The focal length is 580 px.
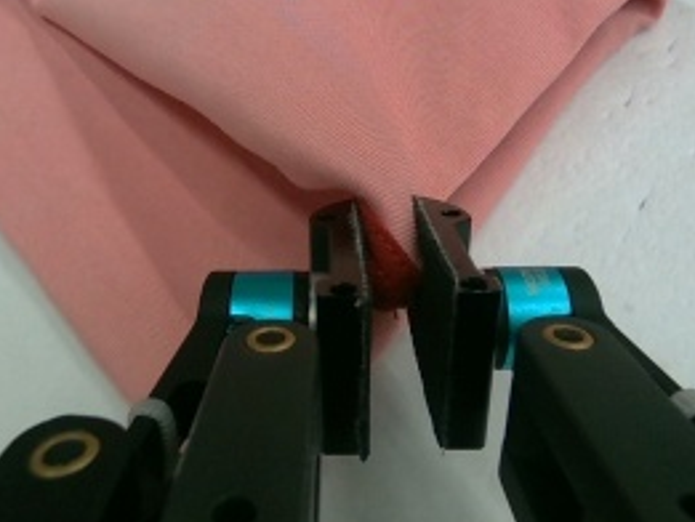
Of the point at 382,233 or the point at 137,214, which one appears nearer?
the point at 382,233

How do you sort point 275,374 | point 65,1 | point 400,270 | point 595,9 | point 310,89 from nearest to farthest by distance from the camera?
point 275,374, point 400,270, point 310,89, point 595,9, point 65,1

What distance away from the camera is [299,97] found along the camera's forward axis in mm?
120

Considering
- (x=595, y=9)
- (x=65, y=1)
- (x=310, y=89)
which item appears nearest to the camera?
(x=310, y=89)

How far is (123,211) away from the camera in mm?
125

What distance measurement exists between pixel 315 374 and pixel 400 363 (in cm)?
3.8

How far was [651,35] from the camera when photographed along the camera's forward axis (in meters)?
0.166

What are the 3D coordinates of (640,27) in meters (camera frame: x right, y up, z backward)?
(0.085, 0.067, -0.168)

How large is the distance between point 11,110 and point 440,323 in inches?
5.23

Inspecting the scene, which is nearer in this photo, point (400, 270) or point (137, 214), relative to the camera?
point (400, 270)

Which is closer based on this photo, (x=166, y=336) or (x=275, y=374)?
(x=275, y=374)

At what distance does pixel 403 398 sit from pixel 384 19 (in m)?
0.090

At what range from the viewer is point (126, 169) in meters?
0.134

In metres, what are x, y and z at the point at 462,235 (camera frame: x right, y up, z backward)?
(0.018, 0.004, -0.094)

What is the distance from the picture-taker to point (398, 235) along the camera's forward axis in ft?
0.334

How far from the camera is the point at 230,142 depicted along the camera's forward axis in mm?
138

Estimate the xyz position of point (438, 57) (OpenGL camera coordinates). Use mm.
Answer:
(21, 48, -136)

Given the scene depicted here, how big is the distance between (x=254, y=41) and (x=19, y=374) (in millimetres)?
88

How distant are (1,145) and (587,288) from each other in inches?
5.48

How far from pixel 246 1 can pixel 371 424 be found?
10.4 centimetres

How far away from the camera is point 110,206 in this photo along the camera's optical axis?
4.96 inches

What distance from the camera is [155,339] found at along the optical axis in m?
0.102

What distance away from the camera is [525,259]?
0.129 metres
